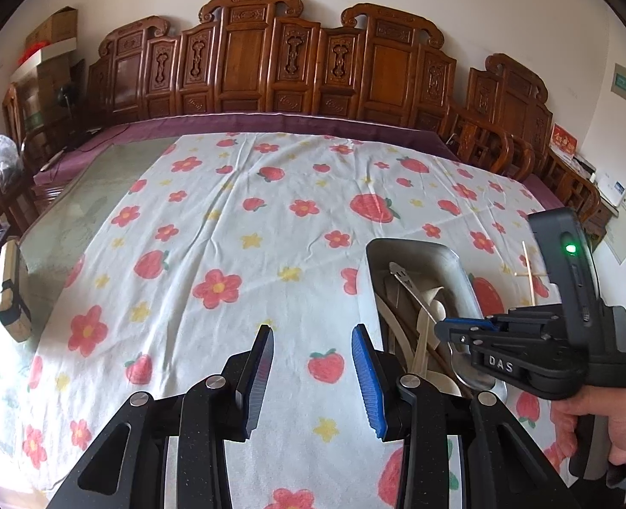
**Would the surface at x=316, y=82 be more than 50 cm from the camera in this shot?**
Yes

**Measure how much further back the surface at x=160, y=132 is relative to the steel spoon at x=408, y=279. (in centimeters) Roughly is fine. Tell me briefly.**
64 cm, approximately.

**Is it the surface at x=307, y=128 or the surface at x=244, y=392 that's farther from the camera? Tell me briefly.**
It's the surface at x=307, y=128.

**How much distance separates the camera from the tray at x=451, y=257? (in centimeters) Roughly is fine. Tell me briefly.**
29 cm.

**Depth to the surface at x=509, y=144, please. (in centimeters) Roughly is fine. Tell me briefly.**
66 cm, roughly.

